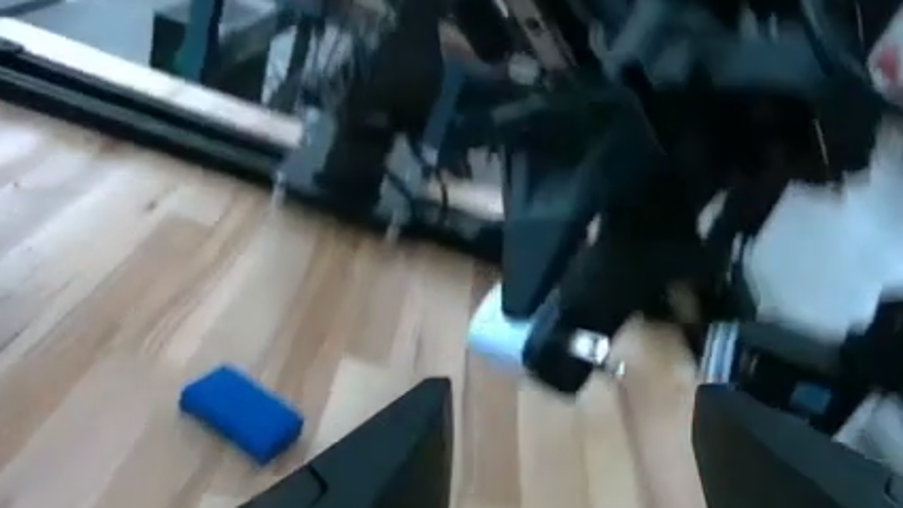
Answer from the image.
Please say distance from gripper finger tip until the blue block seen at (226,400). About 12.7 in from the blue block seen at (226,400).
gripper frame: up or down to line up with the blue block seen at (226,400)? In gripper coordinates, pointing straight at the blue block seen at (226,400) requires the gripper to move down.
